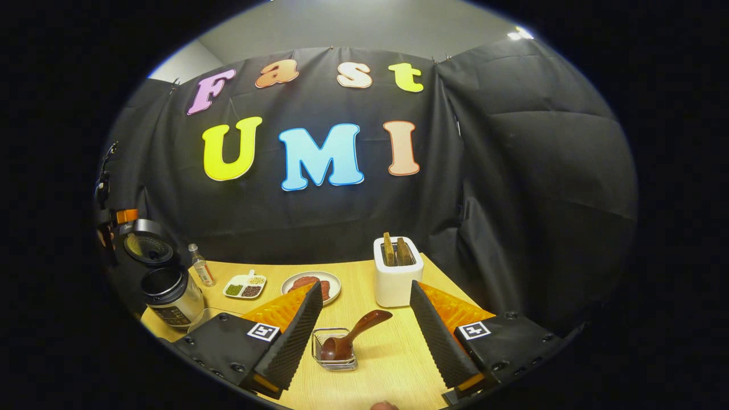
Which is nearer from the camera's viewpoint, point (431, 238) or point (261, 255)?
point (261, 255)

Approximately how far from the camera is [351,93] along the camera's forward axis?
73.3 cm

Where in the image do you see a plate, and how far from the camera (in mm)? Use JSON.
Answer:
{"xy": [336, 288], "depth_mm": 541}

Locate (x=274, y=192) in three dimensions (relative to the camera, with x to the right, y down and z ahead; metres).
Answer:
(-0.401, -0.082, 0.731)

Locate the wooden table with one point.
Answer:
(393, 370)

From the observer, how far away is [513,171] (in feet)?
1.967

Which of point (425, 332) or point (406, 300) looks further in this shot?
point (406, 300)

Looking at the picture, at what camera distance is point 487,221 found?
0.772 meters

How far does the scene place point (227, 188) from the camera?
657 mm

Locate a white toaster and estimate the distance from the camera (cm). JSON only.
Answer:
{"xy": [398, 272], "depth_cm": 40.6}

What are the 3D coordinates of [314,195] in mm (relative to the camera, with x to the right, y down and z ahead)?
(-221, -67, 775)

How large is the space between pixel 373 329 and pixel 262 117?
1.007 meters

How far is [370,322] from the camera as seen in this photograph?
223 millimetres

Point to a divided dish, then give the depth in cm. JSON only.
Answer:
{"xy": [245, 286], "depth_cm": 50.9}

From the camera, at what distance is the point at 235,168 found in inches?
25.68

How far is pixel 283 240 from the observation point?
77.6 cm

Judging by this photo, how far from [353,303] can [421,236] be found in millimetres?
566

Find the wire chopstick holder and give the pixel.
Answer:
[338,366]

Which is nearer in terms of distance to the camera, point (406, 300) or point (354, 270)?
point (406, 300)

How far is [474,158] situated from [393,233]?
0.616 meters

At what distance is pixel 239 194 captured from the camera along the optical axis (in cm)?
68.3

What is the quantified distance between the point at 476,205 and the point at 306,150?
34.57 inches

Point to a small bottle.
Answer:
[200,265]
